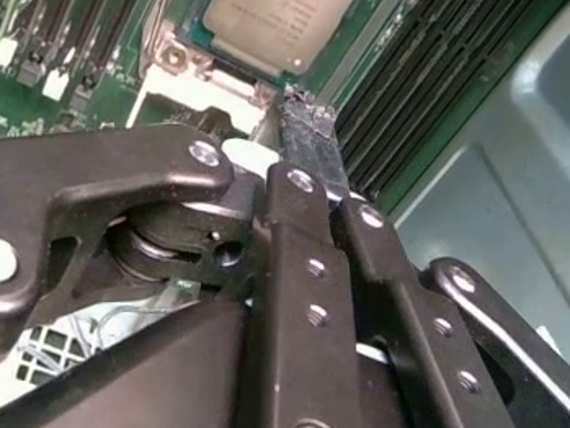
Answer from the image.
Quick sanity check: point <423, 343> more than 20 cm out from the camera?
Nope

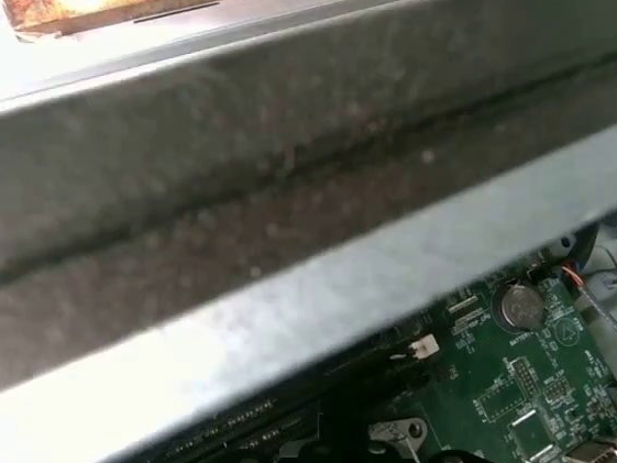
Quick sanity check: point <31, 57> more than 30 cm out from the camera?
Nope

